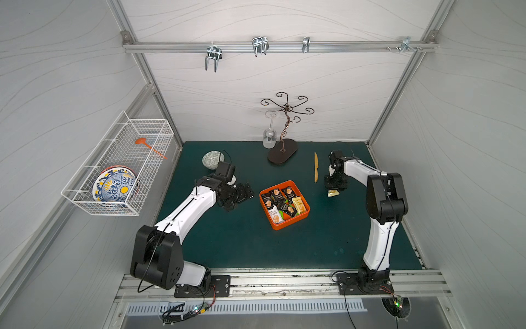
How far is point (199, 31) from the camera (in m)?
0.806
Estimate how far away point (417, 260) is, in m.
0.813
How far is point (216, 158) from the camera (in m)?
1.138
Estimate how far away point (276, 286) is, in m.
0.761
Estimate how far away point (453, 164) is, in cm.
72.1
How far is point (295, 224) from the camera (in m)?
0.897
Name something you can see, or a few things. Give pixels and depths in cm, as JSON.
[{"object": "blue yellow patterned plate", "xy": [114, 184], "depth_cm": 63.2}, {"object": "metal loop hook", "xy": [261, 43], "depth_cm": 78.7}, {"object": "yellow plastic knife", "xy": [316, 161], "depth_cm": 114.4}, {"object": "metal double hook", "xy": [214, 51], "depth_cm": 79.9}, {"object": "metal bracket hook", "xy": [405, 44], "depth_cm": 78.2}, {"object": "small metal hook", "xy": [305, 47], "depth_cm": 79.4}]
